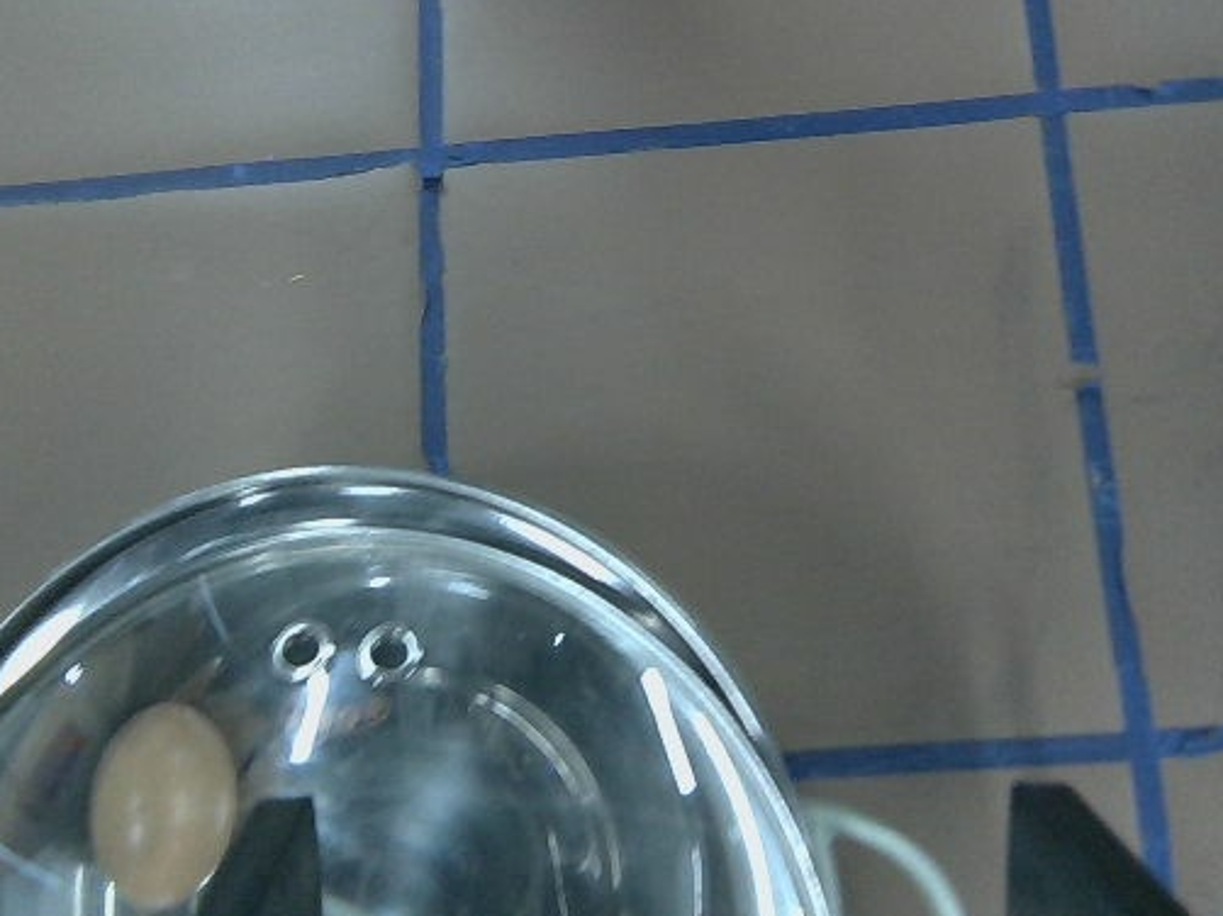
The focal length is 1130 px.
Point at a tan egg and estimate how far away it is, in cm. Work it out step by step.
Pixel: (162, 802)
Endpoints: (163, 702), (163, 905)
Span in the image = 905 - 702 = 203 px
Physical span ≈ 6.3 cm
Distance from the camera = focal length × physical span / span in the image = 1130 × 6.3 / 203 = 35.1 cm
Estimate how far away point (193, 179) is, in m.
0.463
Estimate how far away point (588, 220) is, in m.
0.444
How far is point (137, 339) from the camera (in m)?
0.451
